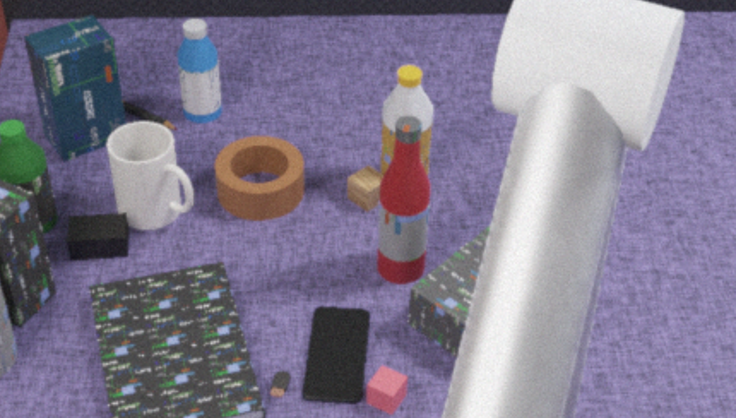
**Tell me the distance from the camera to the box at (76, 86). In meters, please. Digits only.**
1.60

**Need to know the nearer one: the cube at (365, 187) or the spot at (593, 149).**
spot at (593, 149)

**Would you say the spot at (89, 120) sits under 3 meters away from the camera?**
yes

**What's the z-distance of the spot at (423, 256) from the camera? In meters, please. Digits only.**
1.50

